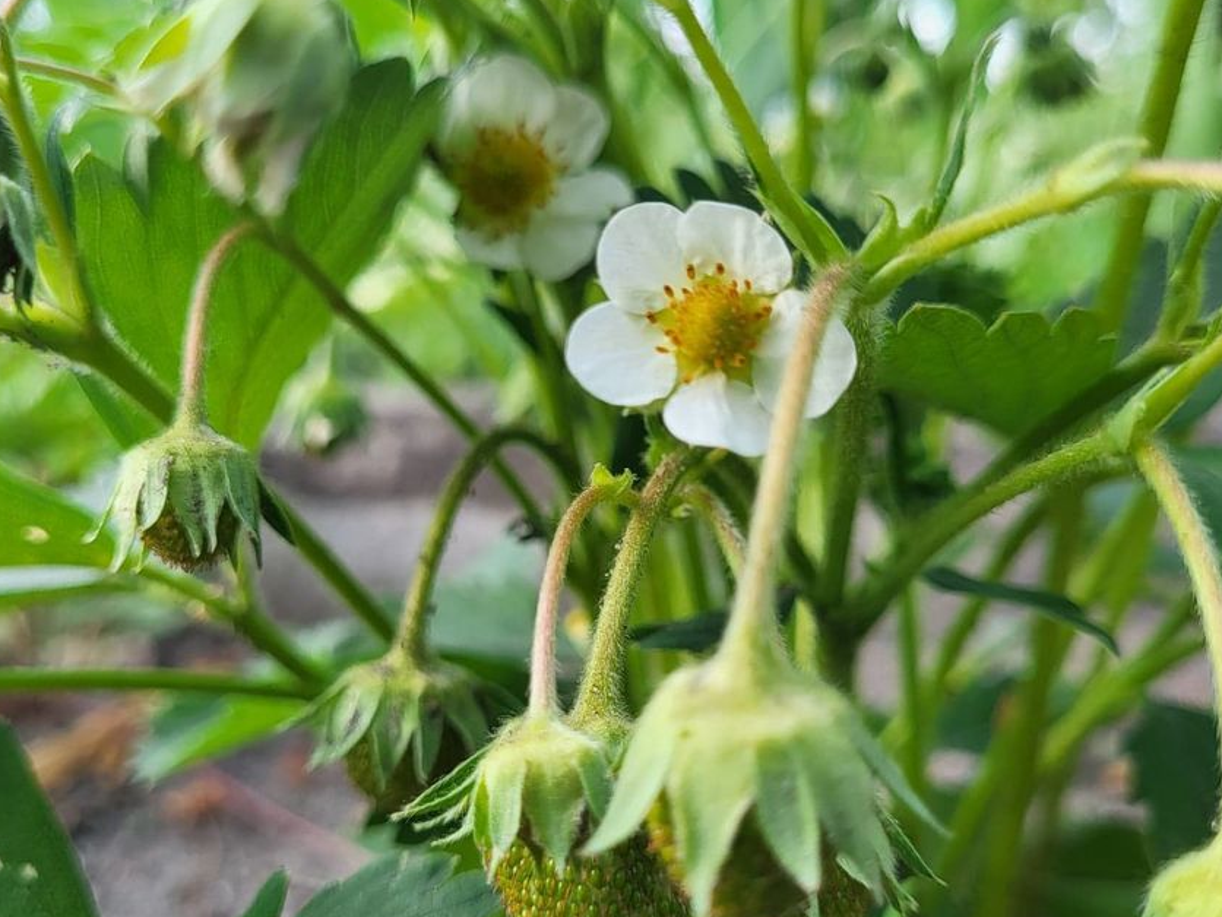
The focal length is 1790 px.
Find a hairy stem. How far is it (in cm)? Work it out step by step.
Location: (781, 476)
Endpoints: (738, 655), (829, 271)
Size in pixels = √((829 − 738)² + (655 − 271)²) = 395 px
Actual size ≈ 2.2 cm
Depth = focal length × actual size / size in pixels = 1790 × 2.2 / 395 = 10.0 cm
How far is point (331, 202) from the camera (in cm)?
14.9
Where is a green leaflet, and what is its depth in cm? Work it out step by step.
Location: (255, 278)
Endpoints: (123, 338), (437, 110)
Size in pixels = √((437 − 123)² + (338 − 110)²) = 388 px
Actual size ≈ 3.2 cm
Depth = focal length × actual size / size in pixels = 1790 × 3.2 / 388 = 14.8 cm
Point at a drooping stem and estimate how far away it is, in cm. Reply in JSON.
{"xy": [1218, 645], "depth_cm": 11.0}
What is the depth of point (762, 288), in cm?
13.2
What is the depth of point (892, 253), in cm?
11.6
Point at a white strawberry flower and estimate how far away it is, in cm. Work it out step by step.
Location: (699, 322)
Endpoints: (598, 247), (823, 413)
Size in pixels = √((823 − 598)² + (413 − 247)²) = 280 px
Actual size ≈ 2.1 cm
Depth = focal length × actual size / size in pixels = 1790 × 2.1 / 280 = 13.4 cm
